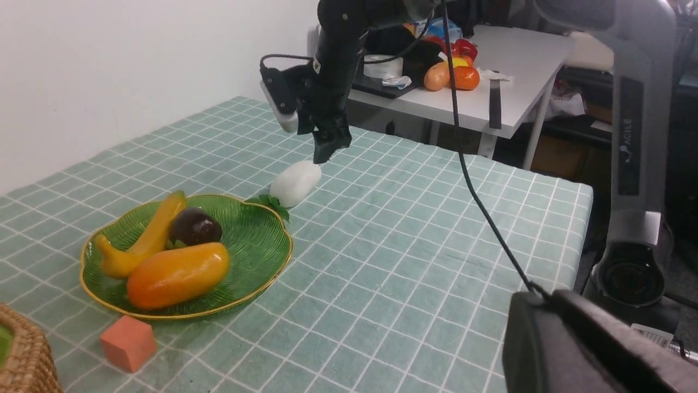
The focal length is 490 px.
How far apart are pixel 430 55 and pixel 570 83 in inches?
43.93

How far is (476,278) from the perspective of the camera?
66.7 cm

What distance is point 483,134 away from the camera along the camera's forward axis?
3.958ft

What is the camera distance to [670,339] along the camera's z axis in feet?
1.642

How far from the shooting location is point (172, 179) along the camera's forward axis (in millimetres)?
829

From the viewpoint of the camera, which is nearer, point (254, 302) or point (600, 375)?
point (600, 375)

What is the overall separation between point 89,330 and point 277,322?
0.203 metres

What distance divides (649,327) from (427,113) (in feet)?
2.779

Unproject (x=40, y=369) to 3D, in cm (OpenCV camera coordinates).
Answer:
(-23.3, 12.4, 36.8)

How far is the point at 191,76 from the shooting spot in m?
0.993

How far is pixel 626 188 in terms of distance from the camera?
48.7 centimetres

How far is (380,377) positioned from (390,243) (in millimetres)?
234

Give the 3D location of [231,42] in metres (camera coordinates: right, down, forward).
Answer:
(-0.259, -0.341, 1.056)

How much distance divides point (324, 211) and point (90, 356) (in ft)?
1.251

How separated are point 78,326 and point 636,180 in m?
0.600

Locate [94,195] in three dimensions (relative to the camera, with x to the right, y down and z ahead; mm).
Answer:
(-404, -11, 773)

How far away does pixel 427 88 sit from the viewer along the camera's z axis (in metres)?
1.350

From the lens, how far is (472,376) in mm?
526

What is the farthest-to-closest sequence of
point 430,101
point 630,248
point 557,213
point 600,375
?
point 430,101
point 557,213
point 630,248
point 600,375

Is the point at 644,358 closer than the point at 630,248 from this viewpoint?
Yes

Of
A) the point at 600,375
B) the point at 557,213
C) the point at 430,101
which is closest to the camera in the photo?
the point at 600,375

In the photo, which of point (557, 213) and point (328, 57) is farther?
point (557, 213)

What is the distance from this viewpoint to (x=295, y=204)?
0.785m
